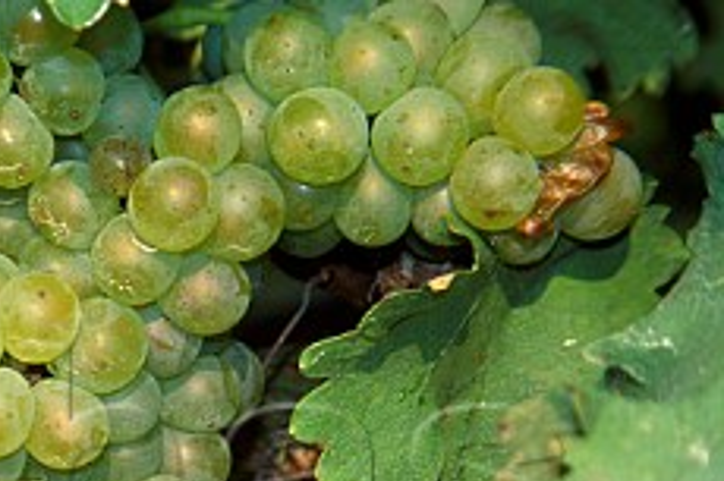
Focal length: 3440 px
What depth would a depth sensor at the camera report for the green grape seen at (319,136) in inches? Round it. Number only.
=> 19
Please report the distance between the lens and the grape leaf seen at (467,375). Use inches. Round it. Number only.
=> 20
Compute the norm of the vector from the grape leaf seen at (467,375) to the green grape seen at (319,136). Use inches. Round it. Number only.
=> 2
